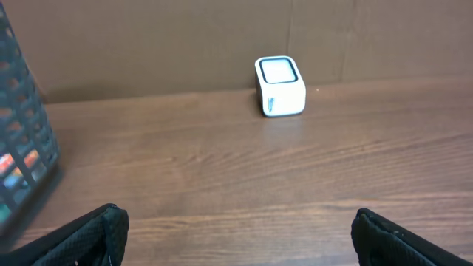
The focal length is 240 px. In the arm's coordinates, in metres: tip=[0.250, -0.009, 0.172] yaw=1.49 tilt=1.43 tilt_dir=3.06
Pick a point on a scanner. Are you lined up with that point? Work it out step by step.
Scanner: pixel (280, 86)
Spot straight below the gripper: below the picture
Gap right in the picture ≈ 0.084 m
Gap up in the picture ≈ 0.393 m
Picture right, in the arm's axes = (cos(yaw), sin(yaw)) = (cos(1.49), sin(1.49)) = (0.081, 0.997)
Picture up, in the arm's axes = (-sin(yaw), cos(yaw)) = (-0.997, 0.081)
Move = gap right × picture right + gap up × picture up = 0.084 × (0.081, 0.997) + 0.393 × (-0.997, 0.081) = (-0.385, 0.116) m
Target = tip + move = (0.250, -0.009) + (-0.385, 0.116) = (-0.135, 0.107) m
Distance to move = √((-0.385)² + 0.116²) = 0.402 m
Lined up (within 0.02 m)? 0.402 ≥ 0.02, so no
